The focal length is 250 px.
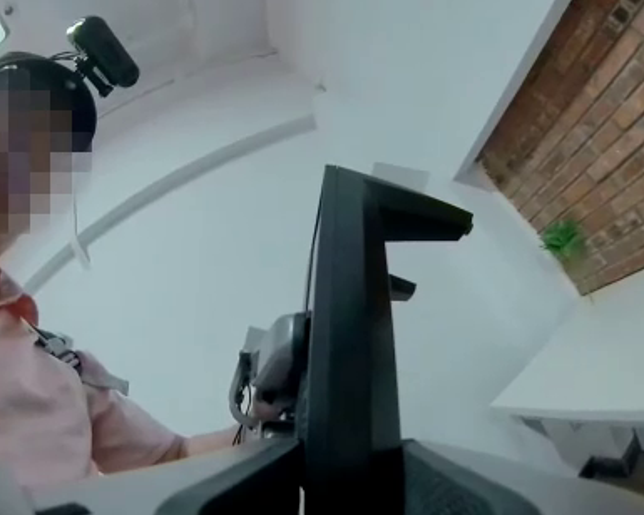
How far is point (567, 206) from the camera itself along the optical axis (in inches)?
24.87

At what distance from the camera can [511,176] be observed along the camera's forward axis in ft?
2.653

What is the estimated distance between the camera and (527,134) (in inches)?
26.84

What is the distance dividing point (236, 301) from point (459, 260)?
77.4cm

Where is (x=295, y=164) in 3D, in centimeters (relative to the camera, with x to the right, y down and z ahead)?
(-12.2, -41.8, 114.3)

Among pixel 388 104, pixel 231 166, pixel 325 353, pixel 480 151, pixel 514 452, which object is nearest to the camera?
pixel 325 353

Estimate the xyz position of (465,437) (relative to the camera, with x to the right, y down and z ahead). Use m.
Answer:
(0.404, 0.491, 0.519)

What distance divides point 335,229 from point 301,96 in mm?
1506

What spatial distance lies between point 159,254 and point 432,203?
1101mm

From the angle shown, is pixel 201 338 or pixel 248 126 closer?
pixel 201 338

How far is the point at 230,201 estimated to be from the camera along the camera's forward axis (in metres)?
1.067

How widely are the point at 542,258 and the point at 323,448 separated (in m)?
1.046

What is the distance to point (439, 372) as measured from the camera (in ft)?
2.033

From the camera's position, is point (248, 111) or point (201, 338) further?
point (248, 111)

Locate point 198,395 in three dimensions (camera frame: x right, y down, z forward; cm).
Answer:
(-41.9, 43.1, 70.5)

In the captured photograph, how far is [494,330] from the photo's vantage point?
0.653m

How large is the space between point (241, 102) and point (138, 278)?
1.062 m

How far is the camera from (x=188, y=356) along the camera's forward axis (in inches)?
30.33

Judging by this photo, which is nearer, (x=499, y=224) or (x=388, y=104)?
(x=499, y=224)

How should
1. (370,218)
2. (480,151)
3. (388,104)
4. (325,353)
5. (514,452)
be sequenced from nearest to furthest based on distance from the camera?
(325,353) < (370,218) < (514,452) < (480,151) < (388,104)

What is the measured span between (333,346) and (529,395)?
2.087 ft

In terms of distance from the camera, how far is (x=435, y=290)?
0.742 metres

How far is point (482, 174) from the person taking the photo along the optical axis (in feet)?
3.007
